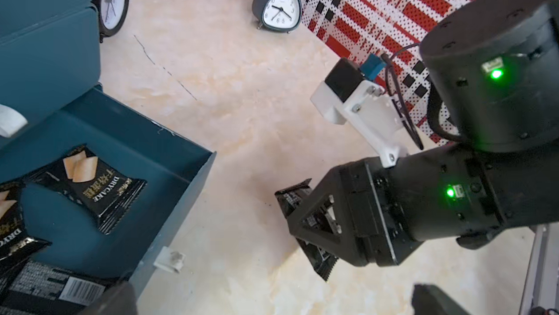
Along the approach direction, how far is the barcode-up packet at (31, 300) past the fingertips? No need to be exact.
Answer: 77 millimetres.
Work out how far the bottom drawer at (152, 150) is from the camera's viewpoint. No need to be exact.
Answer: 314 millimetres.
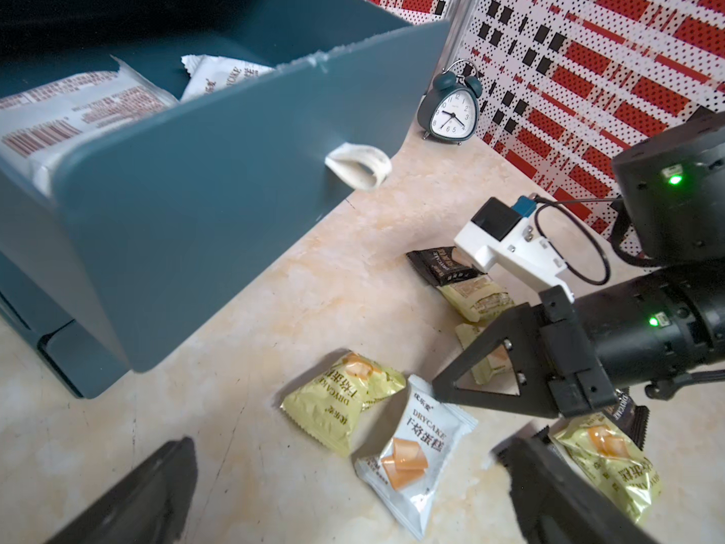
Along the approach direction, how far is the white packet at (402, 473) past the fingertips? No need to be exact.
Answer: 84 millimetres.
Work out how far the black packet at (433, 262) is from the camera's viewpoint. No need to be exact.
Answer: 361 millimetres.
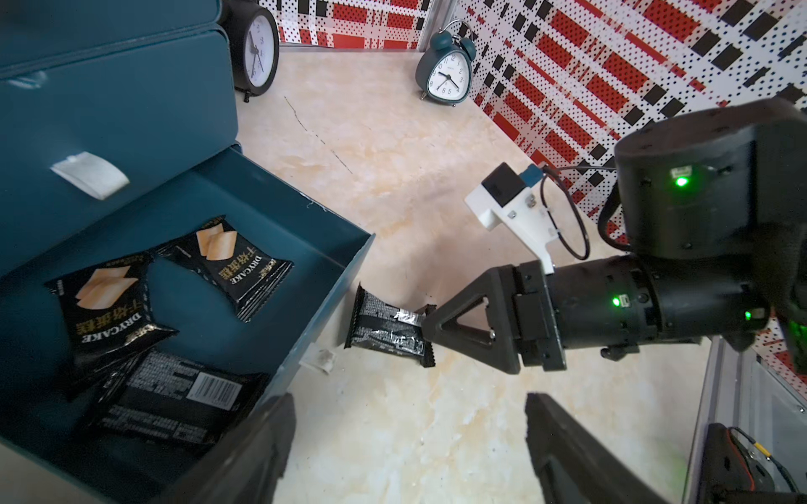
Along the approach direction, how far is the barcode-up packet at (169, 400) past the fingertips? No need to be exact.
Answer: 52 millimetres.
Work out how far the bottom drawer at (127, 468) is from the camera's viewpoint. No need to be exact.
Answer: 158 millimetres.
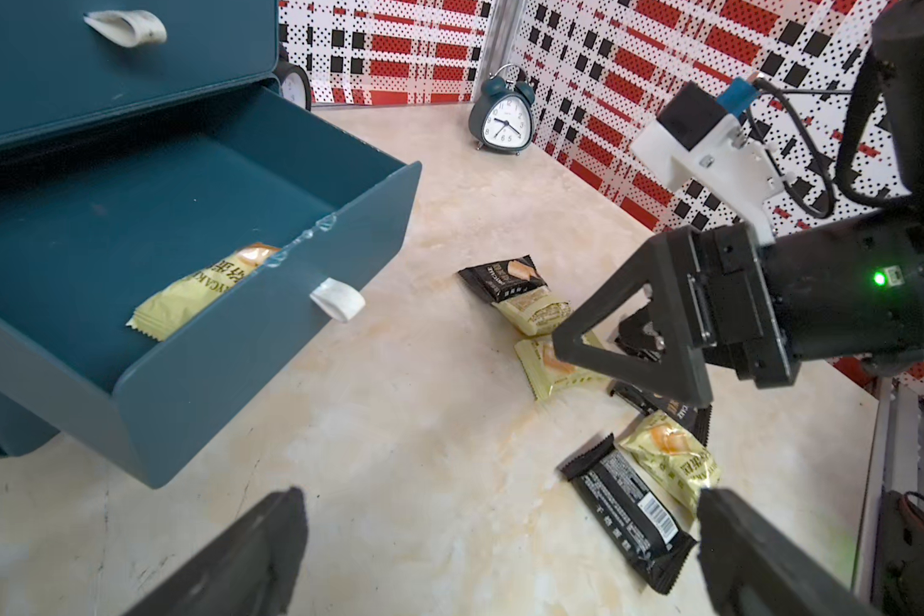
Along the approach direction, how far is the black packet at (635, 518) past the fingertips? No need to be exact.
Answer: 117 millimetres.
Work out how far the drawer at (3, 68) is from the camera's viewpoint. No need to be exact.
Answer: 149 millimetres.
